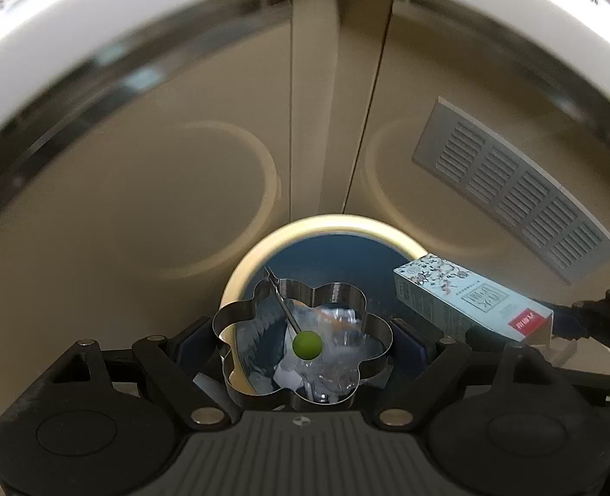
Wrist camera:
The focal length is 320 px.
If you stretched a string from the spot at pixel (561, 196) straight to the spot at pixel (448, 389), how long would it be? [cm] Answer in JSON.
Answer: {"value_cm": 25.1}
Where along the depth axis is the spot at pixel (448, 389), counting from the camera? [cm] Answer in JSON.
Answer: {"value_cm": 7.1}
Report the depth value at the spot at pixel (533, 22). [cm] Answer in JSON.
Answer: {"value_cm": 12.3}
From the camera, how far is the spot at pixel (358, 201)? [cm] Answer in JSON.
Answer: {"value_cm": 43.9}
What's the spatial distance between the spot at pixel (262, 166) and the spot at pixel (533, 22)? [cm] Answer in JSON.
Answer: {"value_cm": 27.0}
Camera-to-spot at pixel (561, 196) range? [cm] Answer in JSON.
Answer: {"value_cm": 21.3}
